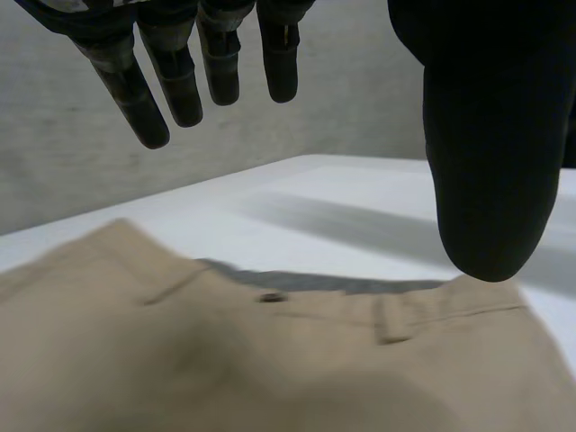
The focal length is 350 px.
is the point at 305,166 behind the point at 386,151 depth-wise

No

Can you tell how far the point at 40,34 is from the camera? Reply in plain English.

It's about 515 millimetres away.

Distance of the point at 344,112 from the lens? Reply in plain English.

1017 millimetres, roughly.

What distance separates the point at 366,81 from the camera? Reply in plain English.

Roughly 1066 millimetres from the viewpoint.

how far away is the point at 329,79 from the camera in this shot
Reply in plain English.

That's 953 millimetres.

Compute the norm of the vector from the point at 344,112 to the point at 347,134. Reply in plain English.

That's roughly 66 millimetres.

What distance is the point at 347,134 from the camera at? Reply in plain English.

Its depth is about 1044 millimetres.

